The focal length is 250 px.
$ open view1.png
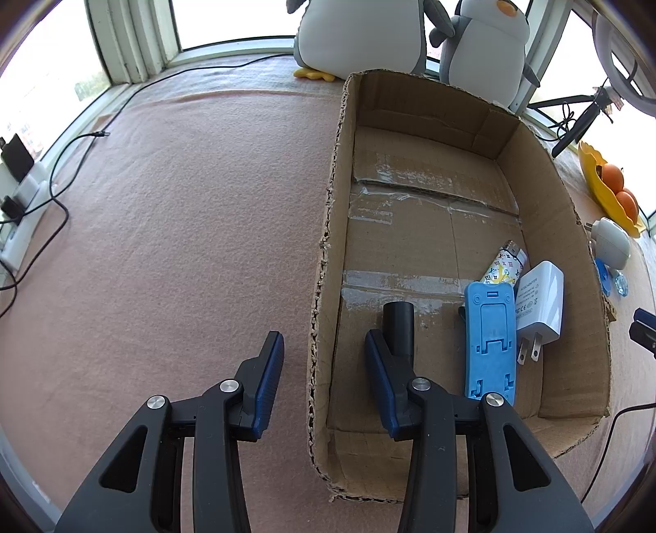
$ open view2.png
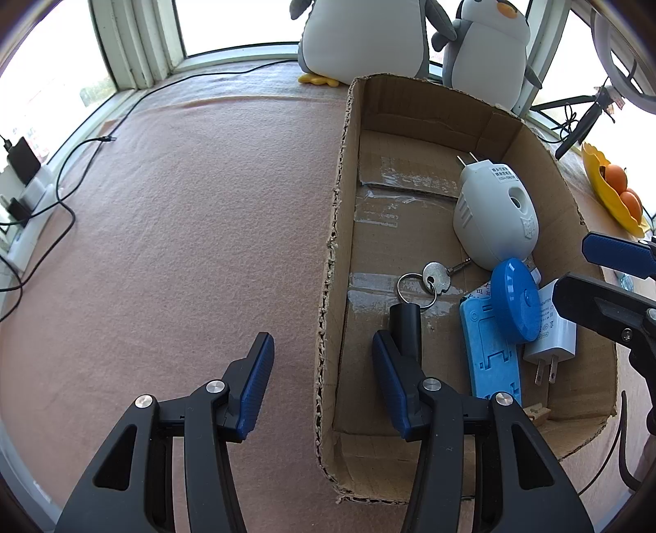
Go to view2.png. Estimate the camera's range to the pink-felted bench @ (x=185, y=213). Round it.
Somewhere near 0.17 m.

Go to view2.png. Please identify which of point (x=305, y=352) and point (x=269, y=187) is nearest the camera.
That would be point (x=305, y=352).

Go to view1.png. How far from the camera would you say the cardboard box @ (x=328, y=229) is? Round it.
Its depth is about 0.09 m.

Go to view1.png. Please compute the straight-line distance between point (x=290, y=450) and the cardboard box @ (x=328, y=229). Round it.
Roughly 0.11 m.

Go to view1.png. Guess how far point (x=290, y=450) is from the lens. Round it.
The camera is 0.11 m from point (x=290, y=450).

